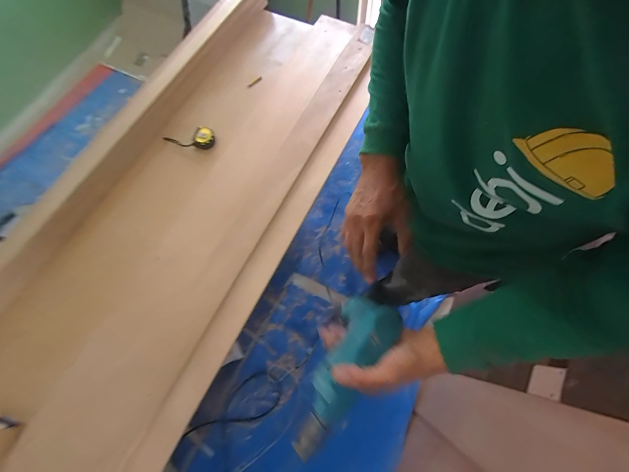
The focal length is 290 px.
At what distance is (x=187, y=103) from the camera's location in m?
1.010

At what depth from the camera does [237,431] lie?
123.4cm

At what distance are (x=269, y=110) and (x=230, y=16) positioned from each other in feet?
1.357

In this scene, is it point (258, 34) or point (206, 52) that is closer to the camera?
point (206, 52)

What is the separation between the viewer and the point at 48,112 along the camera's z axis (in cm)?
186.9

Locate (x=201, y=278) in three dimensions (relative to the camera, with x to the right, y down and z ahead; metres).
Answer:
(-0.298, 0.113, 0.755)

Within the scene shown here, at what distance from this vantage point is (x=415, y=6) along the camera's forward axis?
252 millimetres

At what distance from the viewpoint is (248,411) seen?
4.124ft

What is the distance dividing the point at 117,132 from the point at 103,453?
34.61 inches

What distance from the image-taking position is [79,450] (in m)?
0.673

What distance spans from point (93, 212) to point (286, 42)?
3.080 feet

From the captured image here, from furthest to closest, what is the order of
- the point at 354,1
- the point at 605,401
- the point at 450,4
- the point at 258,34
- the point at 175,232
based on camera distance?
1. the point at 354,1
2. the point at 258,34
3. the point at 175,232
4. the point at 605,401
5. the point at 450,4

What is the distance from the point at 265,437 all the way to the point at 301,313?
52.9 centimetres

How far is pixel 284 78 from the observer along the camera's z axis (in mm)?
1078

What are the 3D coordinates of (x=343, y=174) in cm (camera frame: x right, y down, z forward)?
(16.6, -35.4, 163.8)

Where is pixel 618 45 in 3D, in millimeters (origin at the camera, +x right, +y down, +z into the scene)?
(143, -90, 134)

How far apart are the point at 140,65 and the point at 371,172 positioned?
2.473 metres

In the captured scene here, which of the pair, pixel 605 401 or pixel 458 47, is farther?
pixel 605 401

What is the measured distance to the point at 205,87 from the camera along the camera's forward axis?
41.36 inches

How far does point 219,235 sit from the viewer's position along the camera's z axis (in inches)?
31.73

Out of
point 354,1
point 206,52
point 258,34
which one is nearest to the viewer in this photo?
point 206,52

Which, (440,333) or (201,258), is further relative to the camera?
(201,258)

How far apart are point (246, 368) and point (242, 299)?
0.686m
